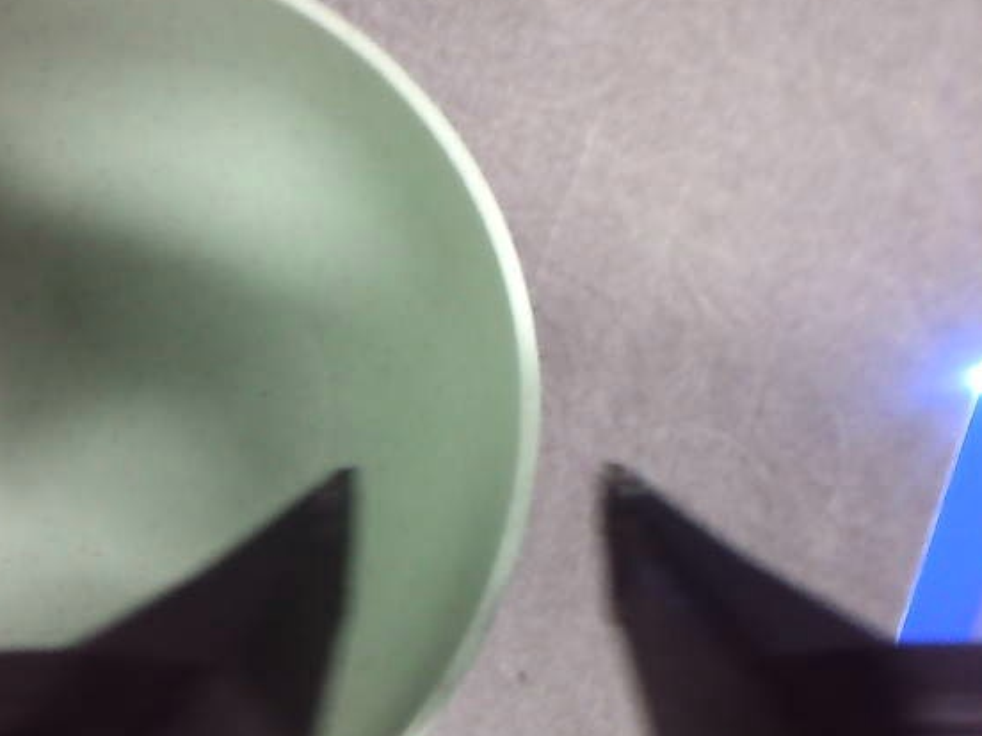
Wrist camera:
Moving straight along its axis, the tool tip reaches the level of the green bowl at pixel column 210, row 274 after 9 cm.
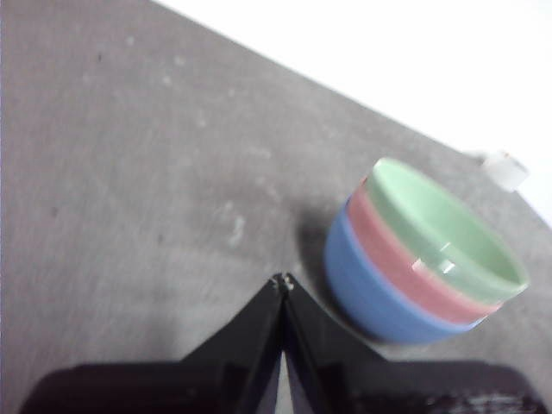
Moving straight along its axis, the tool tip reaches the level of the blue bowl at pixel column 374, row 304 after 14 cm.
